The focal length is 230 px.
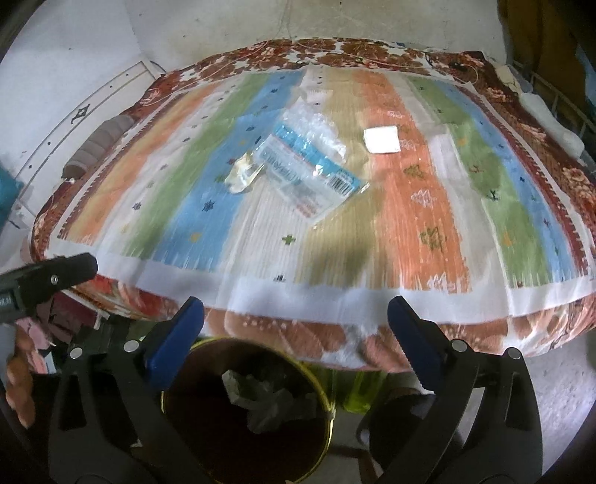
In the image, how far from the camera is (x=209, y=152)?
0.44 m

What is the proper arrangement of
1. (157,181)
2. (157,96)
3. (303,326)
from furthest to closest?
(157,96), (157,181), (303,326)

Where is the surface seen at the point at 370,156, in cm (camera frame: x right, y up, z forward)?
(12.8, 13.5, 35.9)

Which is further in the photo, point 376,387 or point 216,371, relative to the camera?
point 376,387

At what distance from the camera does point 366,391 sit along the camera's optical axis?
0.47 metres

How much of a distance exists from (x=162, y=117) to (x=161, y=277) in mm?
708

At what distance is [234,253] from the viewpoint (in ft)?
0.93

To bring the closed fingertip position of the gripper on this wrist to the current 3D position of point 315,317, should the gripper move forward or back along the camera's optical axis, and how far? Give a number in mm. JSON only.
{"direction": "forward", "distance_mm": 102}

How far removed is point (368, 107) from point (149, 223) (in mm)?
526

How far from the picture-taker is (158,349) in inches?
2.60

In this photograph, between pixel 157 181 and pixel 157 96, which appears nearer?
pixel 157 181

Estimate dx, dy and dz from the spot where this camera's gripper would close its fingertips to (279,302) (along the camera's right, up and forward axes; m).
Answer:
(-0.019, -0.035, 0.113)

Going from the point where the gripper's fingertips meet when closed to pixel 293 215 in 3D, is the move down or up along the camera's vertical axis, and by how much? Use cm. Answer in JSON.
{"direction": "up", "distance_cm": 6.4}

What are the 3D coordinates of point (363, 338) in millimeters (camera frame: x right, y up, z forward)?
(72, -109, 220)

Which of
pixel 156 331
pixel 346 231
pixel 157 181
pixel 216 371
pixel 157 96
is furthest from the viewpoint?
pixel 157 96

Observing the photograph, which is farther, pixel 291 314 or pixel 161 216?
pixel 161 216

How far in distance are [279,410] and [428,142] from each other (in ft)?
1.92

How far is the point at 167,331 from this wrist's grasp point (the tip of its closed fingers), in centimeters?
7.5

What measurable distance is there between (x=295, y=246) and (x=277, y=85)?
0.59m

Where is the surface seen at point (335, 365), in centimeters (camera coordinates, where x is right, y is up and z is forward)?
(5.1, -16.5, 25.8)

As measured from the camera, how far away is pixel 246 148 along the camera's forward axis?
427 mm

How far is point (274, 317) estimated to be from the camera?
239 millimetres

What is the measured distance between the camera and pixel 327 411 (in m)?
0.21

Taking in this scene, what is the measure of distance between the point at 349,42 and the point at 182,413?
1.36 meters

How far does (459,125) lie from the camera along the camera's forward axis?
38.9 centimetres

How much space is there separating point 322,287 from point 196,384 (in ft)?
0.95

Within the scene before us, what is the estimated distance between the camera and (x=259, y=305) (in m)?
0.24
